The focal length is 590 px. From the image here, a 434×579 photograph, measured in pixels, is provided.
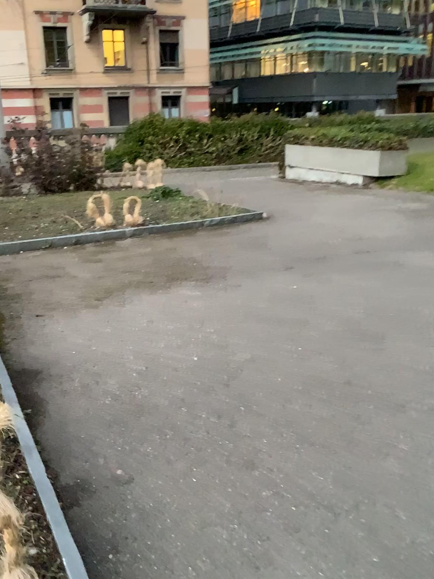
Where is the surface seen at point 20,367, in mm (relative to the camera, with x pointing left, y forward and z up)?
(1123, 3341, -446)

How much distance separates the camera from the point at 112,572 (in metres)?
1.90

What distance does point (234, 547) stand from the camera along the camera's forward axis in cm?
200

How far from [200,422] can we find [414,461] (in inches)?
37.1

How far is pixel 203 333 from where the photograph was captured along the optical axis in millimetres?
3759

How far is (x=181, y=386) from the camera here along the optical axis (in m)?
3.11

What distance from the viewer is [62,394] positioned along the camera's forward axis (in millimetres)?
3032

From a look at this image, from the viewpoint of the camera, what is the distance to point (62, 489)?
7.48 feet

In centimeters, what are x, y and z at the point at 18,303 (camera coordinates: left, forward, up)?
(149, 437, -11)

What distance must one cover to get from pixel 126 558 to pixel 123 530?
131mm

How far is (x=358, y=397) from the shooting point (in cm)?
295

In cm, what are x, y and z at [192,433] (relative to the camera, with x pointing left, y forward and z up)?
(11, 267, -65)

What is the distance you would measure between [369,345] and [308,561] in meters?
1.81

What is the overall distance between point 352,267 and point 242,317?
1431mm

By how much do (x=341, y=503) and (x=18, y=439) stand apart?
4.12ft

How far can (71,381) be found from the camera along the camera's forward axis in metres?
3.18

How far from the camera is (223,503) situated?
2.22 m

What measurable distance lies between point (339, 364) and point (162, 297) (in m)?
1.60
